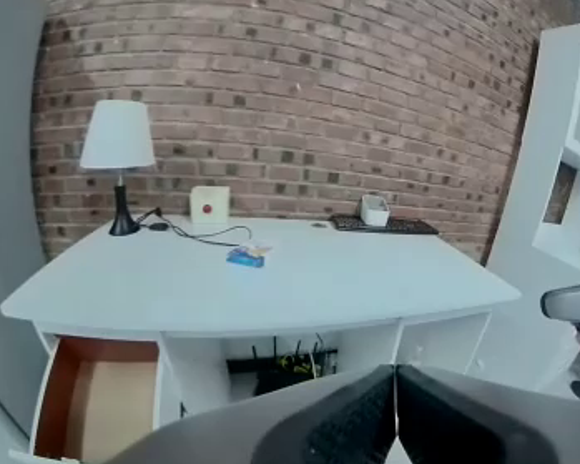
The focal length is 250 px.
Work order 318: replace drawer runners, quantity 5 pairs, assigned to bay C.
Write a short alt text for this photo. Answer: A white desk with a lamp and a few small items stands against a brick wall.
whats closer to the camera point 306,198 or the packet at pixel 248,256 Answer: packet at pixel 248,256
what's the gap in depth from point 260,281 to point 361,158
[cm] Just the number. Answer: 40.3
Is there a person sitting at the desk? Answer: No, nobody is there.
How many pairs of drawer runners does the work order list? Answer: The work order lists 5 pairs of drawer runners.
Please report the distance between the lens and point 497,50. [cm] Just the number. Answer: 78.0
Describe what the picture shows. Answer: A wrist or gripper camera looks at a white desk with an open drawer, a lamp, a black keyboard and a small blue packet, with a brick wall behind it and dark gripper fingers in the foreground.
